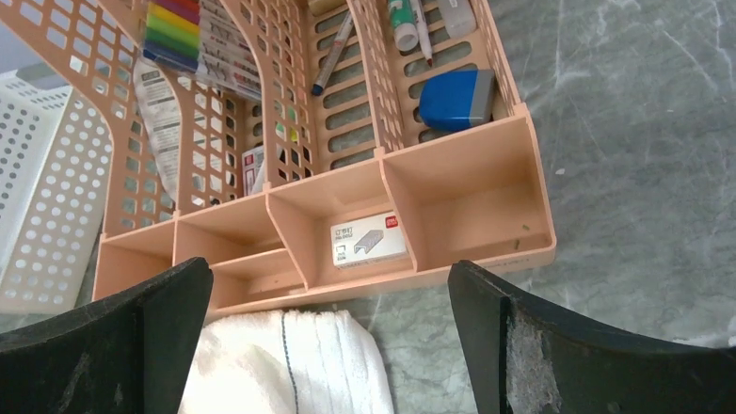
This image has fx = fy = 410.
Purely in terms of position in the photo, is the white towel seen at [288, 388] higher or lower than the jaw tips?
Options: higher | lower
lower
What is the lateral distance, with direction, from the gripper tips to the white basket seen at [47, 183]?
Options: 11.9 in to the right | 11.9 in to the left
11.9 in to the left
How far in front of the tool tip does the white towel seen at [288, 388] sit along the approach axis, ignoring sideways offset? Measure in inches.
0.4 in
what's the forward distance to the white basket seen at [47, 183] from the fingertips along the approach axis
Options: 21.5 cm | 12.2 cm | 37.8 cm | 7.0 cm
21.5 cm
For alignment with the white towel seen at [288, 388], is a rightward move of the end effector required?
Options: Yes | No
No
